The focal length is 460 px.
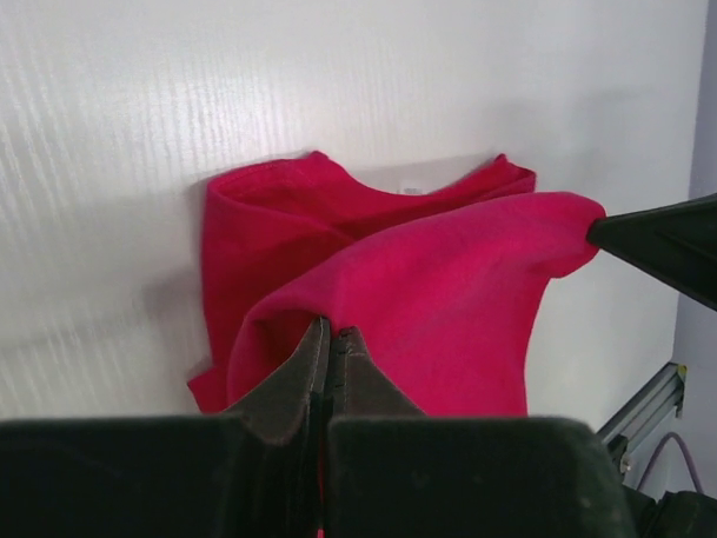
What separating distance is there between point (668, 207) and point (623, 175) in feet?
0.732

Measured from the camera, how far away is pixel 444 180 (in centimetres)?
29.4

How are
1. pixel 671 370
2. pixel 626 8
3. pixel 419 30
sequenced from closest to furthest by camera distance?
pixel 419 30
pixel 626 8
pixel 671 370

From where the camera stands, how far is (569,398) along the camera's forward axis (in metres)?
0.462

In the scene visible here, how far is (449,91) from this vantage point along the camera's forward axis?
0.285 m

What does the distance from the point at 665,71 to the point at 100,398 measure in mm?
597

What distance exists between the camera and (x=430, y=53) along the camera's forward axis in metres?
0.270

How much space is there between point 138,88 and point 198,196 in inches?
1.81

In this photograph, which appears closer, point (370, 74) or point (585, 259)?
point (370, 74)

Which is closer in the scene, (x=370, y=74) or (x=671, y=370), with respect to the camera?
(x=370, y=74)

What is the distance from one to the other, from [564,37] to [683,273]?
21.0 cm

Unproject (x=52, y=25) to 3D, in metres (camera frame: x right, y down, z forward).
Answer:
(-0.104, -0.083, 0.158)

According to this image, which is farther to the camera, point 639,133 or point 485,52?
point 639,133

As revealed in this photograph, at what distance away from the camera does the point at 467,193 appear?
30.2cm

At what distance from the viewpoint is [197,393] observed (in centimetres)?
20.5

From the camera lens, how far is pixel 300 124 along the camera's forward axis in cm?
22.3

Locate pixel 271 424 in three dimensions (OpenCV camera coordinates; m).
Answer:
(-0.014, 0.024, 0.071)

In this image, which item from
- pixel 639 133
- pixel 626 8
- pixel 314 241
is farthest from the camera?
pixel 639 133

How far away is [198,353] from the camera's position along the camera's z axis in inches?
8.14

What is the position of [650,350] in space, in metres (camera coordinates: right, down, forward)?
(0.383, 0.106, 0.594)

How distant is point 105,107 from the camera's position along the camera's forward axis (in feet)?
0.560

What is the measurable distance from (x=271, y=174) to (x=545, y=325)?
0.984 feet

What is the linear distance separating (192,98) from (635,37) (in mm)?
439
